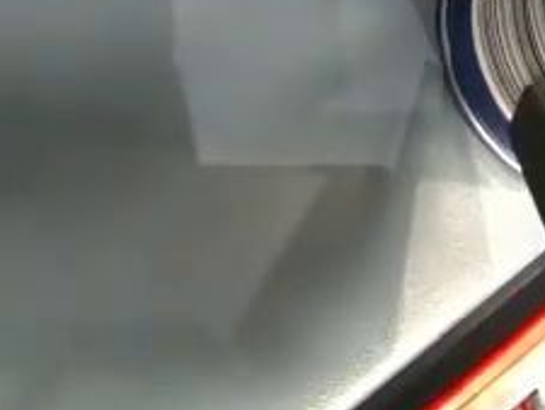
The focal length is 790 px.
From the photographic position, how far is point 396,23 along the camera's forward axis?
16.1 cm

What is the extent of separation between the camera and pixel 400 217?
158 millimetres

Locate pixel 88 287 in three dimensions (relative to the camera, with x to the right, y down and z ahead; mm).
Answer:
(-35, 16, 148)

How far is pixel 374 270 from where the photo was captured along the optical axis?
15.6 centimetres

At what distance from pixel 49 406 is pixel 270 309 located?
0.147 feet

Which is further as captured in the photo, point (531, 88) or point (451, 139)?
point (451, 139)

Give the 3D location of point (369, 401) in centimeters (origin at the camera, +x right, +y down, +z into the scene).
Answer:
(1.7, 3.6, 15.4)

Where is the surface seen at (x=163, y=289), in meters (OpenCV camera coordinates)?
(-0.021, 0.016, 0.150)

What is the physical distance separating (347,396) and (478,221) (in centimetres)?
4.2

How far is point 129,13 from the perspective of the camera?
0.501 ft

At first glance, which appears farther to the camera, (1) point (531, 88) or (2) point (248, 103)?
(2) point (248, 103)

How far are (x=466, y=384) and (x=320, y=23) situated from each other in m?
0.074

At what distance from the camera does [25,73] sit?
0.488 feet

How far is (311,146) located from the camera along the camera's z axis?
0.156 meters

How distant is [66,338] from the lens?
0.146m

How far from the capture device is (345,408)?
0.153 metres

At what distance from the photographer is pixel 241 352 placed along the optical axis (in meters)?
0.151

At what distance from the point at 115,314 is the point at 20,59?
0.173ft

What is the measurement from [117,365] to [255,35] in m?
0.069
